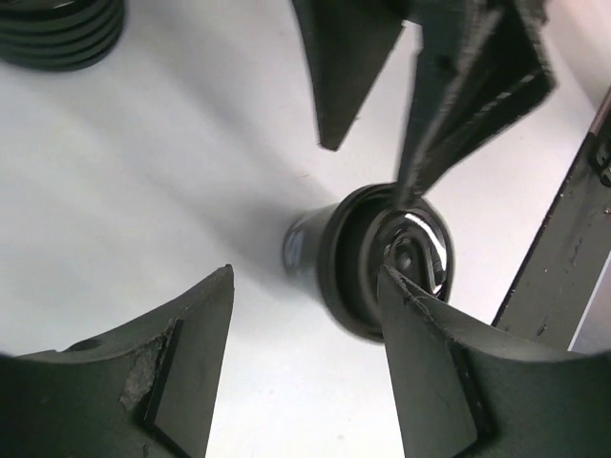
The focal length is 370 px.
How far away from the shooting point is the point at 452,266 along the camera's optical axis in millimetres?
212

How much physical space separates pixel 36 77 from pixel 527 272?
461mm

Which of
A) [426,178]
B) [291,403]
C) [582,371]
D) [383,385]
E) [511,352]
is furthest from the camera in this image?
[383,385]

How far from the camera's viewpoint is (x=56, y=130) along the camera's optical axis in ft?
0.74

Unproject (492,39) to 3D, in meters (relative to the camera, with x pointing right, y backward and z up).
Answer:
(0.070, -0.140, 0.073)

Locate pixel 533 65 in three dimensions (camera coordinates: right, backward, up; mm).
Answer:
(89, -146, 66)

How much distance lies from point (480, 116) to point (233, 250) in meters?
0.18

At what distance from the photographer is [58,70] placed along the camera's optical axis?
0.22m

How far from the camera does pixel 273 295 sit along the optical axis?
0.944 feet

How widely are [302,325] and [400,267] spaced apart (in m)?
0.12

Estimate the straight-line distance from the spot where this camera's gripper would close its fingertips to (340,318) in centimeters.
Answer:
6.0

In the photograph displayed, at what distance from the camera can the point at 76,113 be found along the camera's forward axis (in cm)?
23.0

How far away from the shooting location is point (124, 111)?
24.1 centimetres

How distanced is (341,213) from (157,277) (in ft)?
0.46

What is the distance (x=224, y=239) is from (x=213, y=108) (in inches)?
3.72

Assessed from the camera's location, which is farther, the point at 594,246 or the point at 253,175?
the point at 594,246

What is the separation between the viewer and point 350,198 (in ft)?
0.65

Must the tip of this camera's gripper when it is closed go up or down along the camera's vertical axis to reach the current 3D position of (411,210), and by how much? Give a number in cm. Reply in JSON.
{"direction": "up", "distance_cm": 2.9}

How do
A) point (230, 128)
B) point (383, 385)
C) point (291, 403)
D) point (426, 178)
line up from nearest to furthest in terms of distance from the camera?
point (426, 178) → point (230, 128) → point (291, 403) → point (383, 385)

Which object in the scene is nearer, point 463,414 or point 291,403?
point 463,414

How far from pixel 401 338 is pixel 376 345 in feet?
0.73

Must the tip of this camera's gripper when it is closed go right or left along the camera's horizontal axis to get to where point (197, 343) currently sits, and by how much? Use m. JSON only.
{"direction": "left", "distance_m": 0.029}

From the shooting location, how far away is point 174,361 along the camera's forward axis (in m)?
0.09

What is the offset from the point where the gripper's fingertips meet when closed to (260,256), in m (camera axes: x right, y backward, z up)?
(-0.035, -0.134, -0.001)

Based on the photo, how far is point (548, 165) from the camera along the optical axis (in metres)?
0.42

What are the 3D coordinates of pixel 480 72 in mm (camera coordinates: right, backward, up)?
(68, -147, 63)
